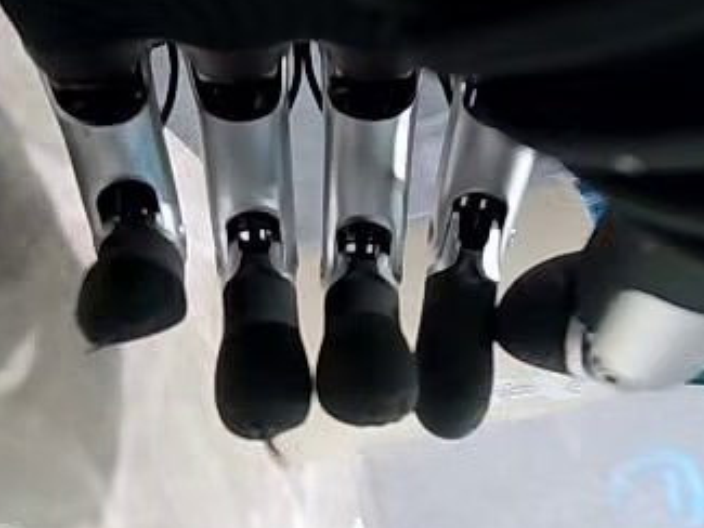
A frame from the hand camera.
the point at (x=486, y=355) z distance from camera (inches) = 5.1
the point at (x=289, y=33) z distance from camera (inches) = 3.1
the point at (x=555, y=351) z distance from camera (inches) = 4.6
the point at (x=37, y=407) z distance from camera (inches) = 6.2
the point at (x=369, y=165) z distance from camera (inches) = 5.6
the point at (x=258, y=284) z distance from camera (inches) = 5.6
